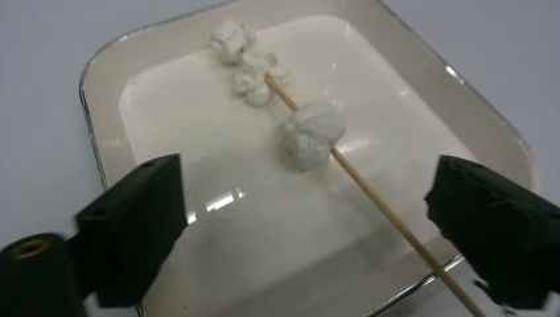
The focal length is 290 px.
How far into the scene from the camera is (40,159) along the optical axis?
0.126 m

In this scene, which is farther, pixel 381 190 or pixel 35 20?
pixel 35 20

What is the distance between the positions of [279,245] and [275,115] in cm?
6.0

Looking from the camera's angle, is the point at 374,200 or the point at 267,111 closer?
the point at 374,200

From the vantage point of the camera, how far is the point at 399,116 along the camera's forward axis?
13.8 centimetres

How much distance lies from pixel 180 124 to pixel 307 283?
88 mm

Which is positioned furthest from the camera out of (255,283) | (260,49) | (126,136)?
(260,49)

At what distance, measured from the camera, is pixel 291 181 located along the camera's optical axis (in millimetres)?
121

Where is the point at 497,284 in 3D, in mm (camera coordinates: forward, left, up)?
(66, -51, -29)

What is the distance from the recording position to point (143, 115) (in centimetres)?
13.6

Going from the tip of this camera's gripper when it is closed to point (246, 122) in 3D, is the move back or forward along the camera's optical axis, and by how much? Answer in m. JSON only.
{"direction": "forward", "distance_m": 0.022}

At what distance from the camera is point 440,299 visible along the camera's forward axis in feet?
0.338

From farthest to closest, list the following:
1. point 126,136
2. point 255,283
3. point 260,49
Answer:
point 260,49, point 126,136, point 255,283

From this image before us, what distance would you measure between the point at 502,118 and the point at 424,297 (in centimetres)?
7.9

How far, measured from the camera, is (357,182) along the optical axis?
110 millimetres

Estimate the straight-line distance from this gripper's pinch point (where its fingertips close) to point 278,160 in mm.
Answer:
18

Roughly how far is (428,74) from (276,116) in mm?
75

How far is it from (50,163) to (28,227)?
0.029 meters

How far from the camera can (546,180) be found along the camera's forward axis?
0.126m

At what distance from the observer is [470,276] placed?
0.350 ft

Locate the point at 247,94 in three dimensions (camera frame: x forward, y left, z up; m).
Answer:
(0.138, 0.016, 0.031)

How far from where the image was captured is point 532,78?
0.153 m

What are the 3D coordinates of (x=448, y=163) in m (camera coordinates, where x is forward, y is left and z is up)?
(0.079, -0.046, -0.001)

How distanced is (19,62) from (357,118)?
7.08 inches

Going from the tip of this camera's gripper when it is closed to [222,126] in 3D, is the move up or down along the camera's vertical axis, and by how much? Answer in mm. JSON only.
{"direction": "up", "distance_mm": 23}

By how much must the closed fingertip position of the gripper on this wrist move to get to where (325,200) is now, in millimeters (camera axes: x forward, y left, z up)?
(4, -9, -9)

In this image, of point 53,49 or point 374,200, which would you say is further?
point 53,49
